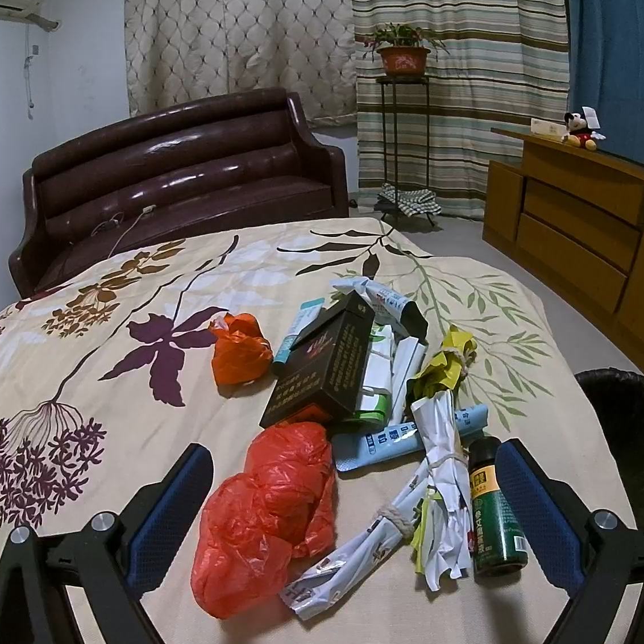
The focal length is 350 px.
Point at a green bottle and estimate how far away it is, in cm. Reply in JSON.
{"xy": [495, 514], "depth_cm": 13.3}
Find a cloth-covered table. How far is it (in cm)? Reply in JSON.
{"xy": [64, 331], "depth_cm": 30.3}
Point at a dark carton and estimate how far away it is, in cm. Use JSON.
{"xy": [324, 366], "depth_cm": 17.4}
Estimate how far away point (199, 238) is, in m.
0.526
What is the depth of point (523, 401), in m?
0.204
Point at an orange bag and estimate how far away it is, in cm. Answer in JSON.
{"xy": [239, 348], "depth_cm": 21.2}
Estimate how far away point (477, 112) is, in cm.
167.3
